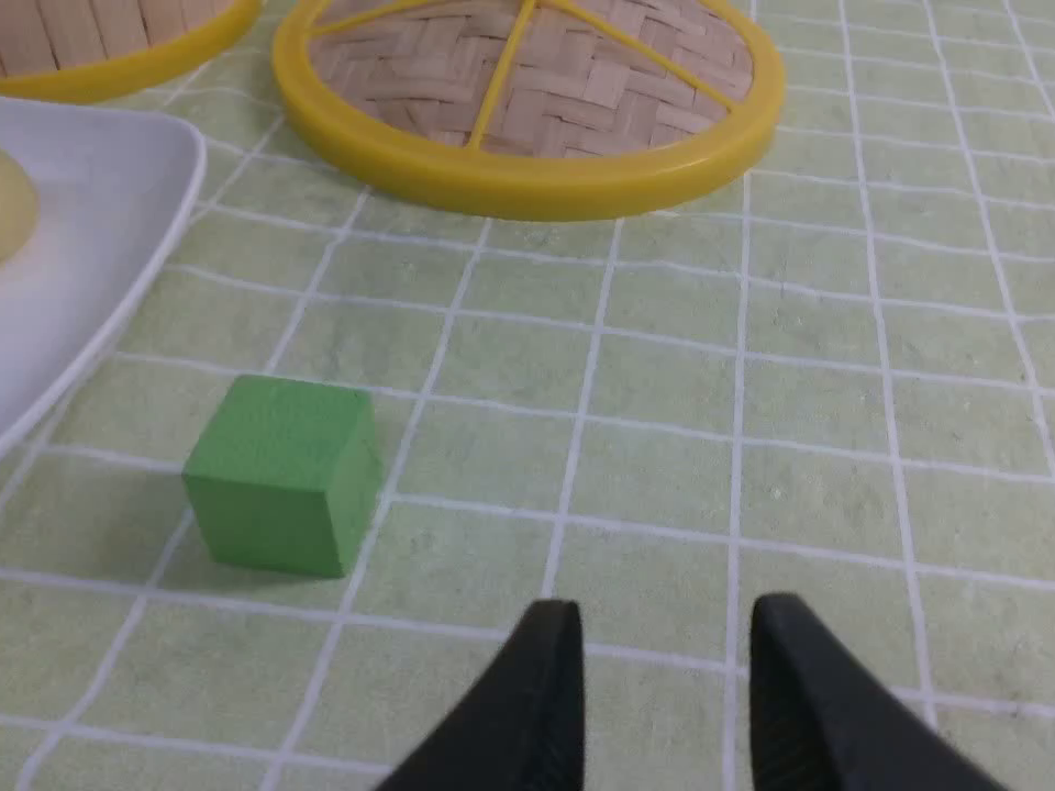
Of the green cube and the woven steamer lid, the one nearer the lens is the green cube.
The camera is separated from the white square plate by 11.9 inches.
To grasp the green cube, the gripper must open about 1.9 inches.
